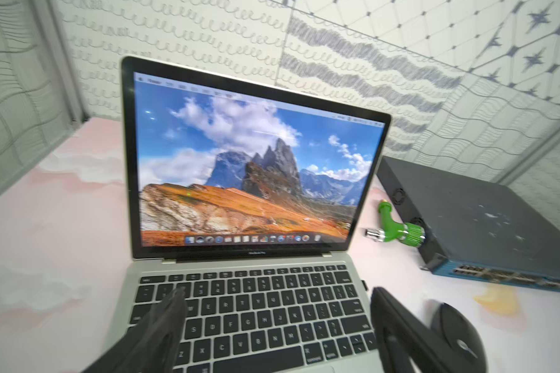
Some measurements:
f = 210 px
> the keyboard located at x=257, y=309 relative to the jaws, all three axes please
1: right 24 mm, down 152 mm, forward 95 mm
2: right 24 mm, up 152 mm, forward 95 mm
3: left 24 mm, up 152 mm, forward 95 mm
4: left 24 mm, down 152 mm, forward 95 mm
4
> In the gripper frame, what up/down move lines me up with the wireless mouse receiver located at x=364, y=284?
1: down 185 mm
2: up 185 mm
1
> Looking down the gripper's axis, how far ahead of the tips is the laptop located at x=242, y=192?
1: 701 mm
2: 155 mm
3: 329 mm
2
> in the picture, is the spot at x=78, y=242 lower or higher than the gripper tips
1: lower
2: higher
2
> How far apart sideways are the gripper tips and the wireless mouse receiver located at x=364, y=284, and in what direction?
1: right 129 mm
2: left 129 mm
1
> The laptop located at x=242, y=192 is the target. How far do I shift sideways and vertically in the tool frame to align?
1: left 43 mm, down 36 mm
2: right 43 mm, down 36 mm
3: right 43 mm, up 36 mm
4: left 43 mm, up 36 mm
1
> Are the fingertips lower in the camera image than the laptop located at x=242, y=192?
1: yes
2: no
1
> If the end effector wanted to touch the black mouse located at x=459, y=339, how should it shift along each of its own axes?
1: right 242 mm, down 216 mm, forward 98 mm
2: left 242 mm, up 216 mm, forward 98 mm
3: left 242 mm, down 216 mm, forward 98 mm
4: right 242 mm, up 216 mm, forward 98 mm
1
